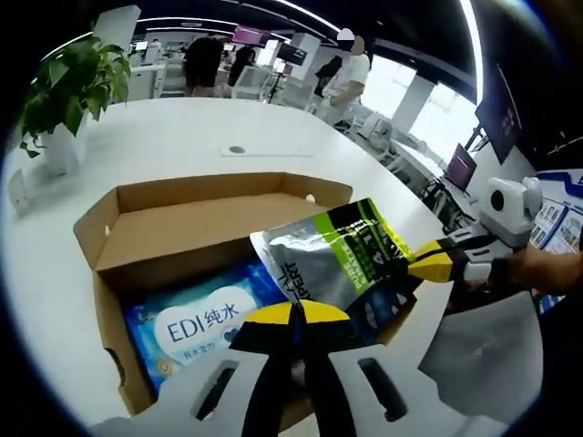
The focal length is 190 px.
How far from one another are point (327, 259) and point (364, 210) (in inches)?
3.12

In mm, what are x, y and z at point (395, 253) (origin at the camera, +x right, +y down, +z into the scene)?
(99, 37, 176)

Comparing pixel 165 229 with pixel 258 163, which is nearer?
pixel 165 229

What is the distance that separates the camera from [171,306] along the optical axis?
143 millimetres

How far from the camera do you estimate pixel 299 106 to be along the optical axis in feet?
9.113

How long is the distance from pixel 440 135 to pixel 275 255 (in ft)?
17.269

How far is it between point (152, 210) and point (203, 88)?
2633 millimetres

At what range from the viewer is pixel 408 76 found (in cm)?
356.2

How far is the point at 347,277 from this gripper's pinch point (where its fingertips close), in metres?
0.045

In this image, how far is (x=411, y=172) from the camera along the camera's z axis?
231.3 cm

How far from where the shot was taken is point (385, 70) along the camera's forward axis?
12.885ft

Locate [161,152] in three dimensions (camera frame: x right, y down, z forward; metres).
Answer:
(-0.312, -0.146, 0.341)

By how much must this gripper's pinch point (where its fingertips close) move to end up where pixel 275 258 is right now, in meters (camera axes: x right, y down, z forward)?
(-0.013, -0.023, 0.002)

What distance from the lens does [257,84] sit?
211.9 cm

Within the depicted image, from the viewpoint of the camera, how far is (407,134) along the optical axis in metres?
4.099

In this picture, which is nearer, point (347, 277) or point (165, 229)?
point (347, 277)

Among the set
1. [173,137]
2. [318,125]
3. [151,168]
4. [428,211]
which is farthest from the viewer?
[318,125]

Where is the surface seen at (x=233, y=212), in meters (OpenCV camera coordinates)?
(-0.082, -0.005, 0.235)

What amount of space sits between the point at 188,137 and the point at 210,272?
1.390 feet

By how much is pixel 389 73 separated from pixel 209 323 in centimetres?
620.9

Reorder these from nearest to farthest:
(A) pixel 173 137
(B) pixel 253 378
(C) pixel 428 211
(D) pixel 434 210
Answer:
(B) pixel 253 378, (A) pixel 173 137, (C) pixel 428 211, (D) pixel 434 210

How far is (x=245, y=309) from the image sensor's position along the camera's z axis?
0.549 feet

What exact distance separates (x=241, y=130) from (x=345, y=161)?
377 mm

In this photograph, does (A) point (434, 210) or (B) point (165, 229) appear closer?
(B) point (165, 229)

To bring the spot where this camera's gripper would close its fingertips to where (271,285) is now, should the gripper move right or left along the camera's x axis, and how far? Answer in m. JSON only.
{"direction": "left", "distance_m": 0.024}

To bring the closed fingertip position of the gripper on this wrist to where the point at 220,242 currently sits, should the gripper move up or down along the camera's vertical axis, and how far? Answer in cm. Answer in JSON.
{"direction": "up", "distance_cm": 2.8}

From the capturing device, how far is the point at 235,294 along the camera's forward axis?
0.173 metres
